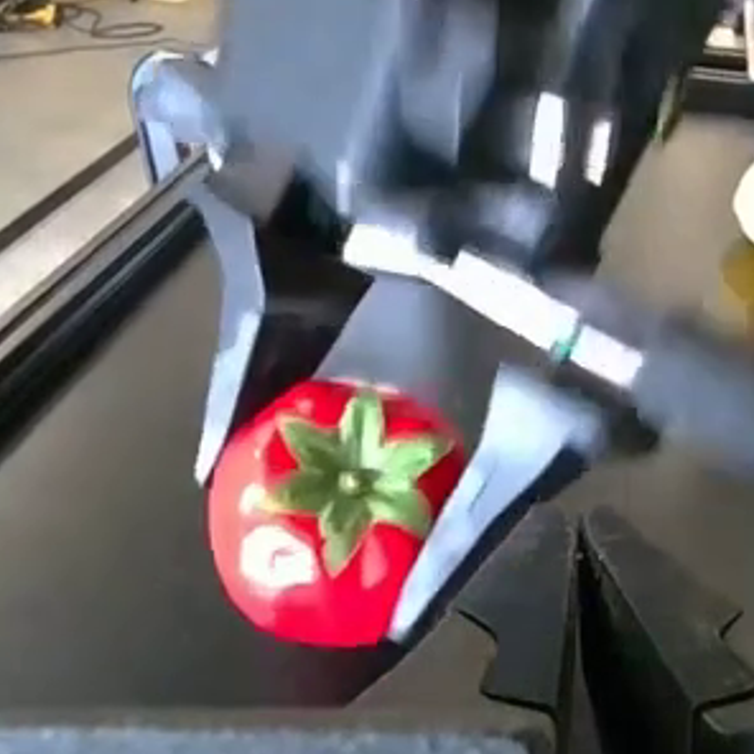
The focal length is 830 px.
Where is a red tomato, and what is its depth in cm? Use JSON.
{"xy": [337, 469], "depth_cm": 20.9}
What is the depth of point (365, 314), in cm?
37.3
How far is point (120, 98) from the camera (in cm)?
276.7
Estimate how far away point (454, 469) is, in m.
0.216
